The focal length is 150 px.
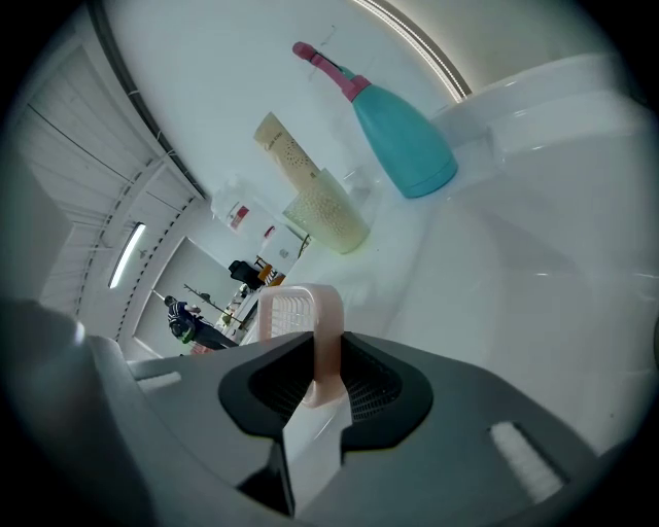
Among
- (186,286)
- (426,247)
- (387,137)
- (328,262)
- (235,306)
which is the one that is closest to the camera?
(426,247)

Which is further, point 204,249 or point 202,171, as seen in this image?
point 204,249

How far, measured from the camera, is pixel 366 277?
142 millimetres

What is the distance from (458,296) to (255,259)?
3.89 meters

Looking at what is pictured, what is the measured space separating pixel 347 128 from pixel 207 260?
13.475 ft

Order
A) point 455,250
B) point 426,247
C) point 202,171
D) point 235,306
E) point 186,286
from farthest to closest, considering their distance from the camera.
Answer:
point 235,306 > point 186,286 > point 202,171 > point 426,247 > point 455,250

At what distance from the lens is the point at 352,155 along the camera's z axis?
29.6cm

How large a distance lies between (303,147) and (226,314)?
400.2cm

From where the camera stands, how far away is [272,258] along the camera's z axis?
1.03 metres

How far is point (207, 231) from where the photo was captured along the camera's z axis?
297.8 cm

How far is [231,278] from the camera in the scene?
3379 millimetres

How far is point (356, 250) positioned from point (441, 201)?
107mm

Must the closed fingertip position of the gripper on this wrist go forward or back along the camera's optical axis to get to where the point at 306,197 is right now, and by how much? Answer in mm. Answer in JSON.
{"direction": "forward", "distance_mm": 65}

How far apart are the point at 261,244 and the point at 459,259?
1.15m

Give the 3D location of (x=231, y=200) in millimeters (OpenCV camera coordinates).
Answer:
(-679, -400, 914)

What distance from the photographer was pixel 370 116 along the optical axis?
122 mm

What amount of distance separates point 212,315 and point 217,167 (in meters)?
3.73

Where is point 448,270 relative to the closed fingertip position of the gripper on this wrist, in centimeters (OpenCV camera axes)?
(8.2, -4.6, -2.1)

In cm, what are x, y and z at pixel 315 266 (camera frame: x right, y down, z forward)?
(-2.3, 1.1, 23.6)

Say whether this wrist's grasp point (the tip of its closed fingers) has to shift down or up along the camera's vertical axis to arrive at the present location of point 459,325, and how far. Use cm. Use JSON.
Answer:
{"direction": "up", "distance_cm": 1.9}

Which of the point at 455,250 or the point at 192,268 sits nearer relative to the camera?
the point at 455,250

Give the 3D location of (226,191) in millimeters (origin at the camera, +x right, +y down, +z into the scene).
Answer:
(-720, -460, 898)

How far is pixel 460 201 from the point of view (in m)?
0.11

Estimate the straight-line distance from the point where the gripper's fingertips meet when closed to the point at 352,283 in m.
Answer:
0.06

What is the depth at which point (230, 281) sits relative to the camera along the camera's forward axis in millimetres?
3376

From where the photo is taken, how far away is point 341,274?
0.18 meters
